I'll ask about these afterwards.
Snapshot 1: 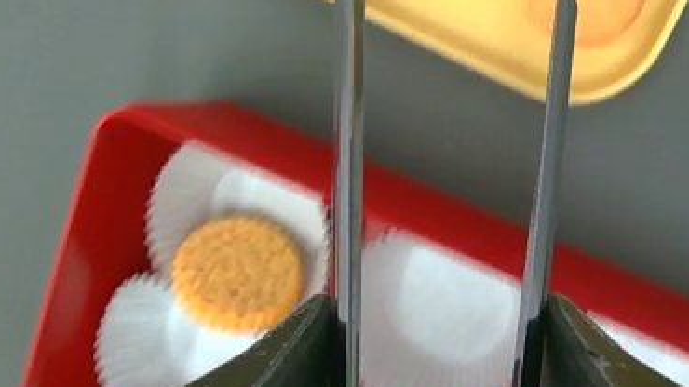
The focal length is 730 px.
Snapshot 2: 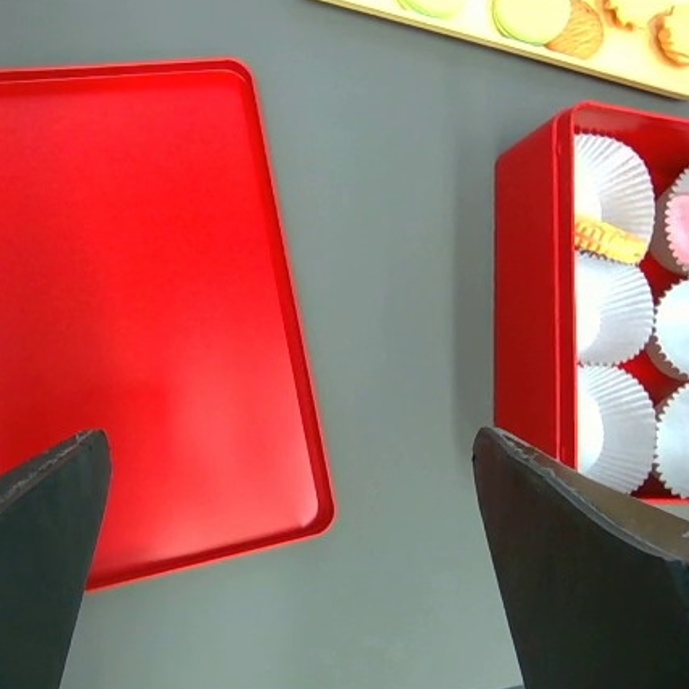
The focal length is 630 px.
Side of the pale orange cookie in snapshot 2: right.
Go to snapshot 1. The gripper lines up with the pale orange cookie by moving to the left.
